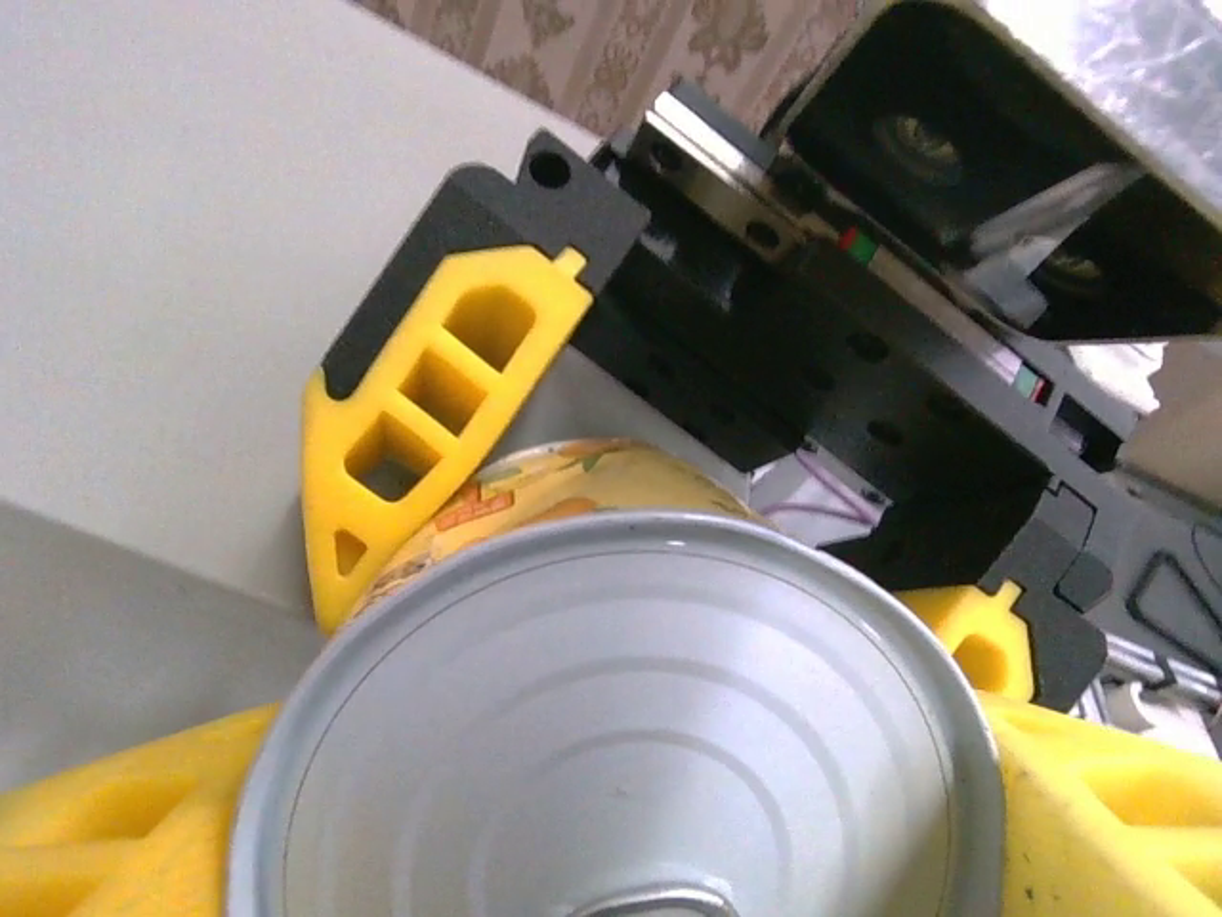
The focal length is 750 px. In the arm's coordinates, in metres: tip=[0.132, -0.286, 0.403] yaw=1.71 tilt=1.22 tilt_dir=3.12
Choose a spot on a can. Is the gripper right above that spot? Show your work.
Can: at (669, 711)
Where the gripper would land: (536, 817)
Offset right in the picture ≈ -0.008 m, after correcting for the viewing angle (in raw pixels, the point is right of the landing spot)
Offset up in the picture ≈ -0.010 m, after correcting for the viewing angle (in raw pixels, the point is above the landing spot)
Picture right, in the arm's axes = (cos(yaw), sin(yaw)) = (cos(1.71), sin(1.71)) = (-0.139, 0.990)
Picture up, in the arm's axes = (-sin(yaw), cos(yaw)) = (-0.990, -0.139)
Move = offset right × picture right + offset up × picture up = -0.008 × (-0.139, 0.990) + (-0.010) × (-0.990, -0.139) = (0.011, -0.007) m
Target = tip + move = (0.132, -0.286) + (0.011, -0.007) = (0.143, -0.293) m
Distance to move = √(0.011² + (-0.007)²) = 0.013 m
Lined up (within 0.02 m)? 0.013 < 0.02, so yes
